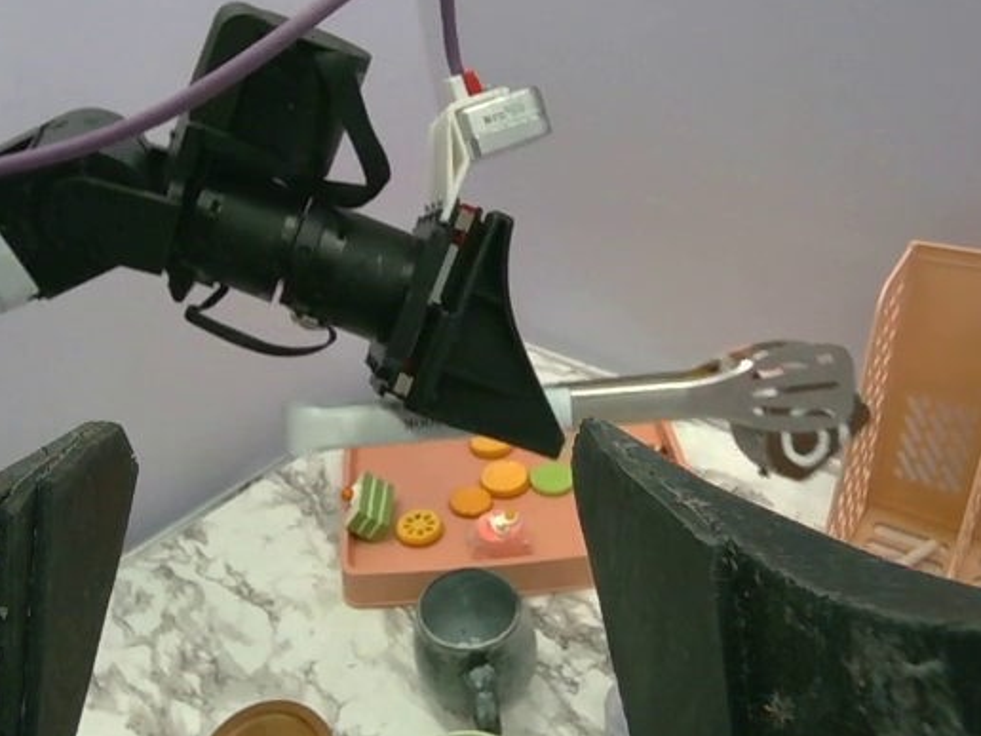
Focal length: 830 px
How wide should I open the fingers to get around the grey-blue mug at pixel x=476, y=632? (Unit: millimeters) Roughly 101 millimeters.
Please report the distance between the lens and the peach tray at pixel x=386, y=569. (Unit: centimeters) I'd say 74.4 centimeters.
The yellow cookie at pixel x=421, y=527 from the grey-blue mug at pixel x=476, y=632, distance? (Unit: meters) approx 0.165 meters
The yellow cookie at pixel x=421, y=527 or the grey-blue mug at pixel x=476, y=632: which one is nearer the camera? Going with the grey-blue mug.
